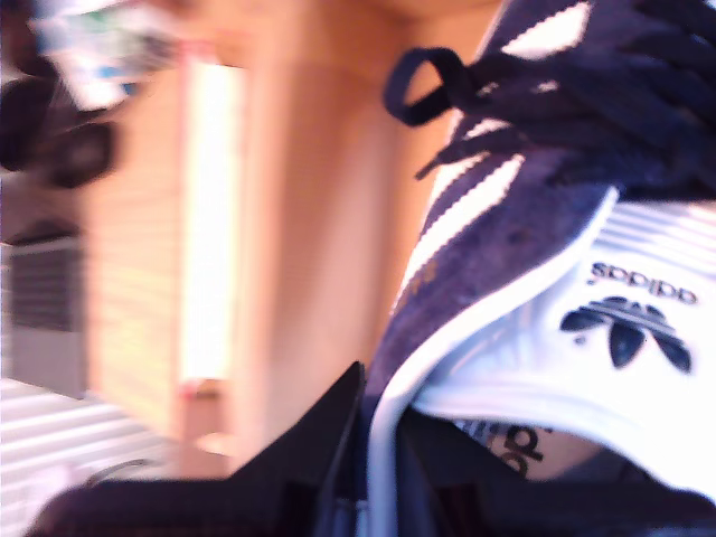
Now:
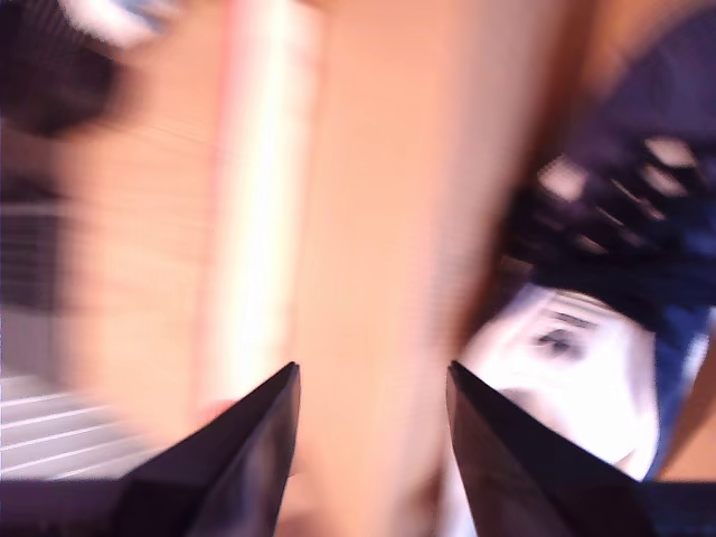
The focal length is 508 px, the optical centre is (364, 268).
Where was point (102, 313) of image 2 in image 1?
[105, 327]
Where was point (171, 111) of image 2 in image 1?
[146, 155]
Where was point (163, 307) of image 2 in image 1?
[149, 315]
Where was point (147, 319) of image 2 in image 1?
[137, 327]
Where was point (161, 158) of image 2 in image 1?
[141, 194]
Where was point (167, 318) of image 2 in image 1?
[151, 324]
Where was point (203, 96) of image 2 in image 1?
[167, 142]
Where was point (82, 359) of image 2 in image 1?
[92, 367]
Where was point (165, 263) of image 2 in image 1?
[148, 279]
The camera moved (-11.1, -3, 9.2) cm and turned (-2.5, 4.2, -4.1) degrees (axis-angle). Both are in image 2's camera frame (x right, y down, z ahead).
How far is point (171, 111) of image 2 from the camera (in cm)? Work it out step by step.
In image 1: (146, 155)
Lens distortion: small
With the camera's turn undone = (146, 155) rotated by (2.5, -4.2, 4.1) degrees = (108, 110)
Disparity in x = 108 − 171 = -63 px
Pixels from centre = 108 − 364 = -256 px
Depth = (focal length × move right − pixels from centre × move ahead) / disparity = (508 × (-11.1) − (-256) × 9.2) / (-63) = (-5638.8 − (-2355.2)) / (-63) = -3283.6 / (-63) = 52.1 cm
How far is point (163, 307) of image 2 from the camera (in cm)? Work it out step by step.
In image 1: (149, 315)
Lens distortion: small
With the camera's turn undone = (149, 315) rotated by (2.5, -4.2, 4.1) degrees = (102, 277)
Disparity in x = 102 − 163 = -61 px
Pixels from centre = 102 − 364 = -262 px
Depth = (focal length × move right − pixels from centre × move ahead) / disparity = (508 × (-11.1) − (-262) × 9.2) / (-61) = (-5638.8 − (-2410.4)) / (-61) = -3228.4 / (-61) = 52.9 cm
